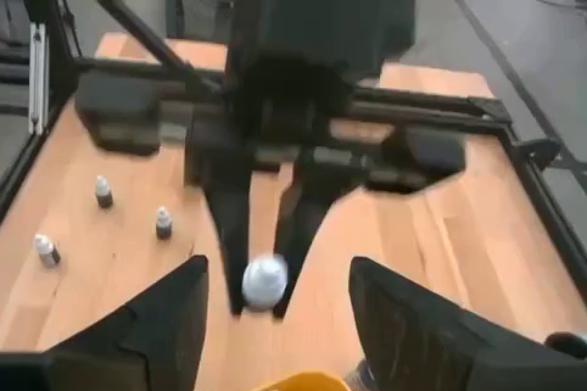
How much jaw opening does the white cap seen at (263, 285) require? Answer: 1.8 centimeters
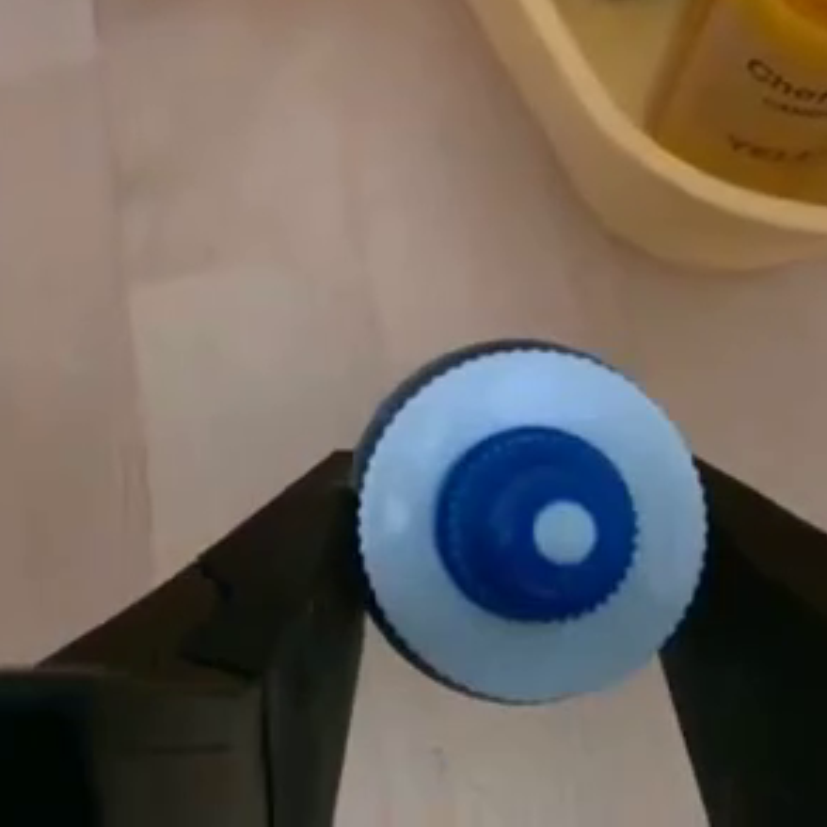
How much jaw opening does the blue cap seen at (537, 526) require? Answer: 1.5 centimeters
